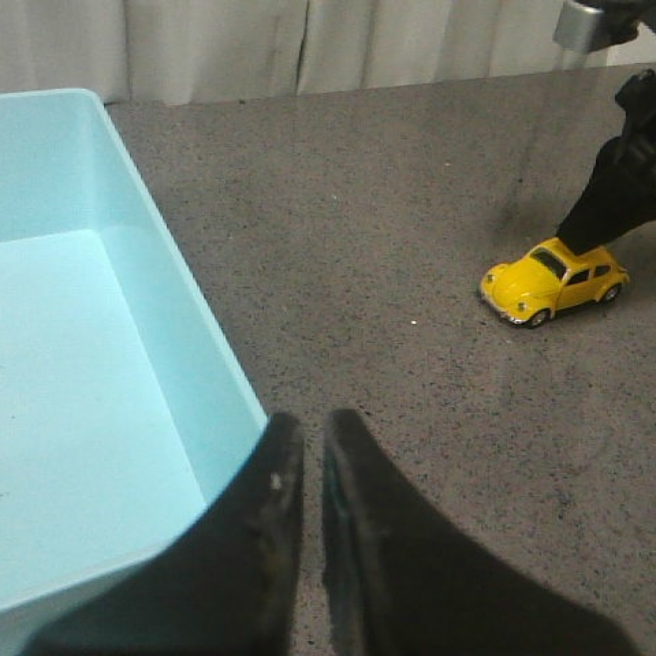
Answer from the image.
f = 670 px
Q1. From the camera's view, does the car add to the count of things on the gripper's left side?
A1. no

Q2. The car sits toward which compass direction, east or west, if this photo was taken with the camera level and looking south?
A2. west

